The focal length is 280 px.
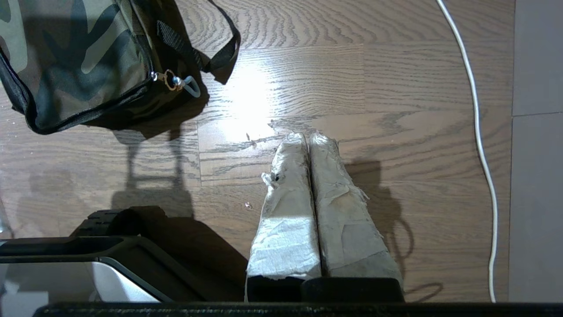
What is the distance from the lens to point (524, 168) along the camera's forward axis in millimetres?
506

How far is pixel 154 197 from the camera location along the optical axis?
0.573 metres

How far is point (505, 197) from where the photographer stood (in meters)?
0.542

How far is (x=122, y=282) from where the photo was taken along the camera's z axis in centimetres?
31.5

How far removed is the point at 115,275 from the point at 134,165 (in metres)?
0.302

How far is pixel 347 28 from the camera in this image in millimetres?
527

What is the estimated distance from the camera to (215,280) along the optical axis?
0.525 m

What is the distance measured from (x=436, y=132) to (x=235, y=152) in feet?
1.263

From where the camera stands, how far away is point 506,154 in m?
0.534

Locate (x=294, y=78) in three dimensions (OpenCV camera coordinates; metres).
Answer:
(0.024, -0.155, 0.540)

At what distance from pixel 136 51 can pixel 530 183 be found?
672mm

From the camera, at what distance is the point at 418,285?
570 millimetres

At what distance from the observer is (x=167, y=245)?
1.903ft

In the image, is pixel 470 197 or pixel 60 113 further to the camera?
pixel 470 197

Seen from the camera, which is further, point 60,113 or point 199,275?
point 199,275

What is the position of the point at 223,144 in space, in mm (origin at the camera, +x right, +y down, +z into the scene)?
(-114, -32, 557)

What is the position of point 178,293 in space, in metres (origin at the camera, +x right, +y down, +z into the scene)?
(-0.128, 0.164, 0.350)

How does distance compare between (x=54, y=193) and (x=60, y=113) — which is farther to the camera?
(x=54, y=193)

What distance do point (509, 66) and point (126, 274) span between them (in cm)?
69.9

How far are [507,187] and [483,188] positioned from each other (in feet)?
0.145

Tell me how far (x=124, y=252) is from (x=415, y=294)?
0.542 meters
